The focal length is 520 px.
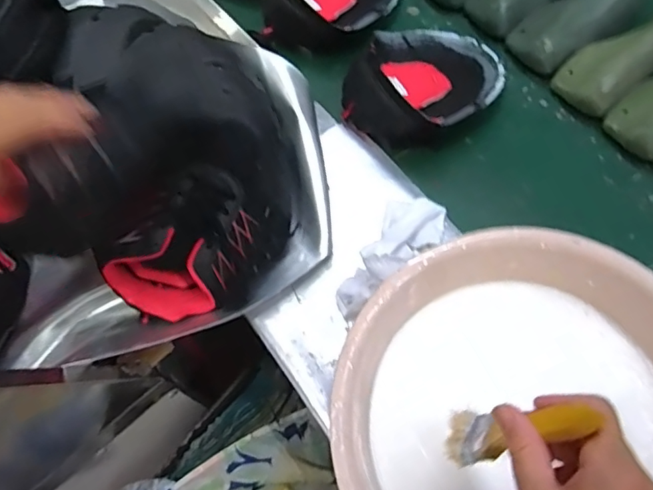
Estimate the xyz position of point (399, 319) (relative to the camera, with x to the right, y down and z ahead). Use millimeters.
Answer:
(67, 68, 472)

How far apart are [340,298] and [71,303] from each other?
0.285m

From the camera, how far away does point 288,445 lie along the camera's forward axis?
608 mm

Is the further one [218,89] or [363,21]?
[363,21]

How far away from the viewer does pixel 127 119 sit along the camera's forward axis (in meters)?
0.439

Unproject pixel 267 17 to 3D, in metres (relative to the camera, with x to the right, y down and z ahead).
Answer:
(-0.092, -0.358, 0.817)

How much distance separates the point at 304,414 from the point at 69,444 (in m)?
0.252

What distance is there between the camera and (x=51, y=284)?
22.96 inches

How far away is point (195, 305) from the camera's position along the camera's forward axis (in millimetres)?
543

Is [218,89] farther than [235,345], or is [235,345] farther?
[235,345]

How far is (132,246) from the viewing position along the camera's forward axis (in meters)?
0.503

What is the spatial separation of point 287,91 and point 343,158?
0.109m

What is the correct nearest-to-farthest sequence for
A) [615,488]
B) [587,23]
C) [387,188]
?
[615,488], [387,188], [587,23]

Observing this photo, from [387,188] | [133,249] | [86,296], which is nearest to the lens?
[133,249]

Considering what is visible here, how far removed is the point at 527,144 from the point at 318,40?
339 millimetres

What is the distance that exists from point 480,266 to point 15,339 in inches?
18.70

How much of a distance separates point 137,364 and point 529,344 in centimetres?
38.6

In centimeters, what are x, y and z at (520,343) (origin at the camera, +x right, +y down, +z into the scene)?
(19.1, 9.7, 49.9)

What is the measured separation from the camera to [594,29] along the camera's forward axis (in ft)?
2.362

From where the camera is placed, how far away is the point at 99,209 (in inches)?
17.18

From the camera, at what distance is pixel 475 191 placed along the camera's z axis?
651 mm

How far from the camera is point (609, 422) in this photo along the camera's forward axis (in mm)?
275

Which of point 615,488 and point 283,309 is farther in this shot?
point 283,309
